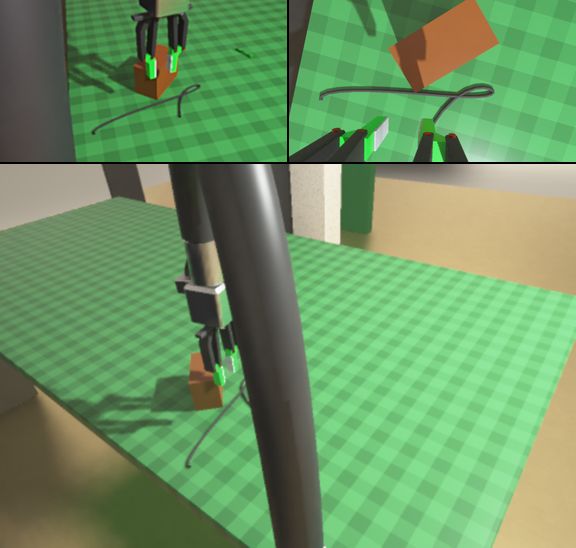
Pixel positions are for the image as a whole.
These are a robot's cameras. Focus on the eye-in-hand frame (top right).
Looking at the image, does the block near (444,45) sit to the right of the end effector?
Yes
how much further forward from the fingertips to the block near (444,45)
0.7in
